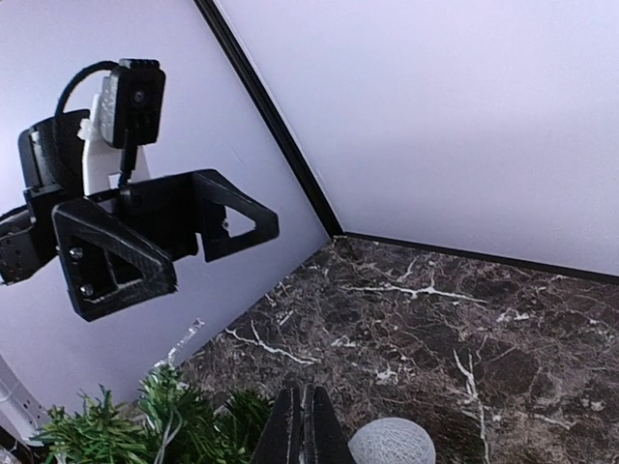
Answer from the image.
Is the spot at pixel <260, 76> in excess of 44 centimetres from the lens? Yep.
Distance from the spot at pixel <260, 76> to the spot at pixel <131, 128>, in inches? Close to 24.2 inches.
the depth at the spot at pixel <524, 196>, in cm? Approximately 38.5 centimetres.
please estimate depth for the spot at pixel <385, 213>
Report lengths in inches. Its depth is about 26.6 inches.
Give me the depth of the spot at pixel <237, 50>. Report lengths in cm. I'd estimate 68.2 centimetres.
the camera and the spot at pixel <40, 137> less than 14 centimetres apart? Nope.
